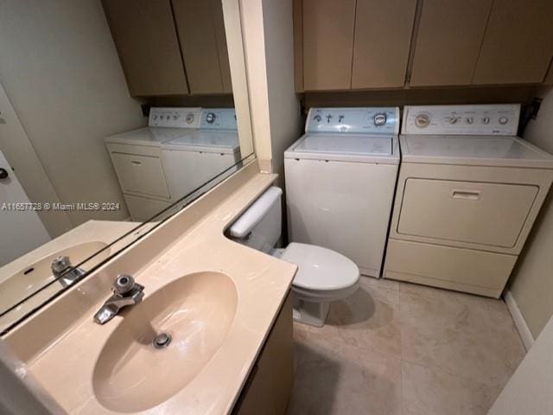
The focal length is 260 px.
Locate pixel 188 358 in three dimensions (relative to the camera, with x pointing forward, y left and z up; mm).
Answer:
(765, 262, -450)

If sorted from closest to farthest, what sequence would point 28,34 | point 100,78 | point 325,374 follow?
point 28,34 < point 100,78 < point 325,374

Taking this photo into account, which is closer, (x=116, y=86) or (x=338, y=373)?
(x=116, y=86)

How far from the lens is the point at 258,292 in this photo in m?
0.81

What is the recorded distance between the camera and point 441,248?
1656 millimetres

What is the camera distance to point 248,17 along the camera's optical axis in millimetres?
1281

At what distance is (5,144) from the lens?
69 centimetres

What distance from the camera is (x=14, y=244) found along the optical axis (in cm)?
69

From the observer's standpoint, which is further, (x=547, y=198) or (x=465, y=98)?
(x=465, y=98)

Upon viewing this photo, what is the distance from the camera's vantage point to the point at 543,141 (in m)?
1.50

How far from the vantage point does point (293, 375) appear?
127 cm

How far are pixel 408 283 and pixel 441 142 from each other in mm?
1022

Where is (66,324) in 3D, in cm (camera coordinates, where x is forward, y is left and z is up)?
(70, 58, -32)

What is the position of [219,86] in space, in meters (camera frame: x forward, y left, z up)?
(1.54, 0.35, 0.73)

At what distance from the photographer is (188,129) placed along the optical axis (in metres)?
1.54

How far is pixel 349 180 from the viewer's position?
1.62 meters

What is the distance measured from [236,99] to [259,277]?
1084mm

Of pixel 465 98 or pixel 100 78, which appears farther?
pixel 465 98

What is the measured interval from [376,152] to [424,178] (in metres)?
0.31

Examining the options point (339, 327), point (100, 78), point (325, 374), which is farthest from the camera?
point (339, 327)

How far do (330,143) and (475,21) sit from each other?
1.00 meters

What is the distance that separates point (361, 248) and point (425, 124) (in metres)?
1.00

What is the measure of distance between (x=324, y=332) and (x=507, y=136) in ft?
5.74
